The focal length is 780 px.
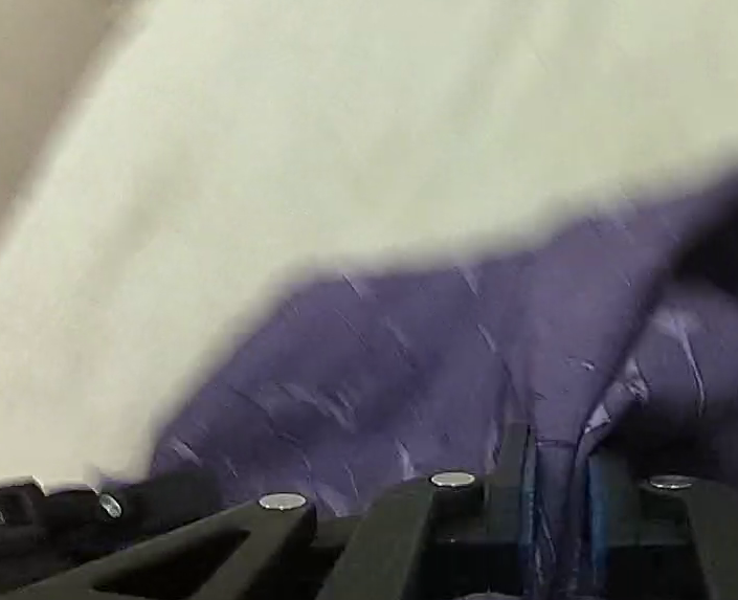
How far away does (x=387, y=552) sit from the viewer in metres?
0.08

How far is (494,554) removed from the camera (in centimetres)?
9.4

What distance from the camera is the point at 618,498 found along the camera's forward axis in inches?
3.97

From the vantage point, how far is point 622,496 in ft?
0.33

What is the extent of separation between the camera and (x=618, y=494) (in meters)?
0.10

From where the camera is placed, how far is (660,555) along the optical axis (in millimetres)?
88

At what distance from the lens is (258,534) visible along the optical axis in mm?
90

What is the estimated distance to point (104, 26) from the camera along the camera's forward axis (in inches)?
69.23

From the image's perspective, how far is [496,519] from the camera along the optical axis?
0.322 ft
